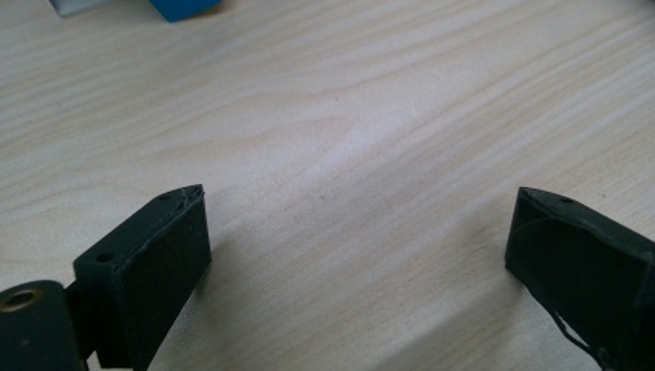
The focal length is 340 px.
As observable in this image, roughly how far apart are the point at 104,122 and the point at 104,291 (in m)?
0.087

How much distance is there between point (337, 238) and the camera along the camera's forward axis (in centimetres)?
10.1

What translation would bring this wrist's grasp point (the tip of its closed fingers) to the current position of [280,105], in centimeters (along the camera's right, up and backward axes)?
(-2.7, 3.7, -1.0)

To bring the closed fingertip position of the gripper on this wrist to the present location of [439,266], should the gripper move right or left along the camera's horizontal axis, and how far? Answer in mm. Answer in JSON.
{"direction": "right", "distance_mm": 23}

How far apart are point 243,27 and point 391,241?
0.109 metres

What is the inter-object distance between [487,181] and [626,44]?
0.093m

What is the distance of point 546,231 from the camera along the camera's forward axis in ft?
0.239

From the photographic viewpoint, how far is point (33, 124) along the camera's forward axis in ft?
0.398

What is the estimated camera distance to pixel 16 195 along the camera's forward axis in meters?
0.109

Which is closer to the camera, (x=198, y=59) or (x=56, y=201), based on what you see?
(x=56, y=201)

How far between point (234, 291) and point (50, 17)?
0.150 m

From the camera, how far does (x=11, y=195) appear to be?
4.28 inches

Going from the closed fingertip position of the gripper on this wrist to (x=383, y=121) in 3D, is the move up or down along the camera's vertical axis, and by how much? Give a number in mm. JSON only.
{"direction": "up", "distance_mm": 30}

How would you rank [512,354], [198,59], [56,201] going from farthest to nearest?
1. [198,59]
2. [56,201]
3. [512,354]

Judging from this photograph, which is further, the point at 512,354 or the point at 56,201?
the point at 56,201

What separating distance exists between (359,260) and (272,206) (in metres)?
0.032

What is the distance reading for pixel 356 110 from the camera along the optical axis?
0.122m

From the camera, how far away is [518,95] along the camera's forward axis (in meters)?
0.124

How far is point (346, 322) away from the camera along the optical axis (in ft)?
0.297

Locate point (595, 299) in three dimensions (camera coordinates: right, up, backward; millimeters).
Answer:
(50, -21, -62)

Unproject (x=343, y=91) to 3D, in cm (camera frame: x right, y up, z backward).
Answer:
(0.6, 3.5, -12.6)

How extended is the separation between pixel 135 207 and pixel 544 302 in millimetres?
116

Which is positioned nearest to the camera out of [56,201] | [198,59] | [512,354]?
[512,354]

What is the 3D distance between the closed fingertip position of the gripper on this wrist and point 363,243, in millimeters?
17

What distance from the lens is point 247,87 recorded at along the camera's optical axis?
5.02 inches

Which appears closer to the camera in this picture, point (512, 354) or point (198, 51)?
point (512, 354)

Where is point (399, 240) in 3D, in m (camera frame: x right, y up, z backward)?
(0.022, -0.016, -0.100)
